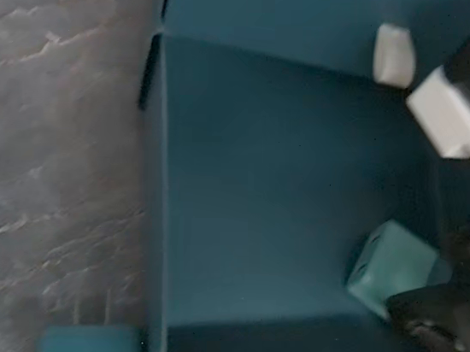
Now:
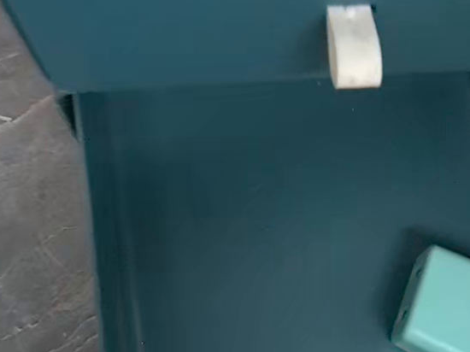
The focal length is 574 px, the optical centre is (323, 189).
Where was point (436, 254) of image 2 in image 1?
[393, 226]
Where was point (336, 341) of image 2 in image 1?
[302, 279]
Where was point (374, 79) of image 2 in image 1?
[404, 82]
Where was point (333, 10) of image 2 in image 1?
[385, 28]
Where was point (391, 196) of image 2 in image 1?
[357, 180]
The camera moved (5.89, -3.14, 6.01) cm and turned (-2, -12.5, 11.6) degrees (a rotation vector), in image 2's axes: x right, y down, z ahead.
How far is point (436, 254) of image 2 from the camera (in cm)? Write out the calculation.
Match in image 1: (393, 226)
Lens distortion: small
Without the rotation = (393, 226) rotated by (2, 12.5, -11.6) degrees = (529, 179)
Disparity in x = 529 - 436 = 93 px
Pixels from centre = 529 - 323 = 206 px
Depth = (focal length · move right - pixels from centre · move ahead) / disparity = (574 · 5.89 - 206 · 6.01) / 93 = (3380.86 - 1238.06) / 93 = 2142.8 / 93 = 23.0 cm
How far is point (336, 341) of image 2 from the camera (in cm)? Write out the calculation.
Match in image 1: (302, 279)
Lens distortion: small, but non-square pixels can throw off triangulation
Depth ≈ 24.8 cm
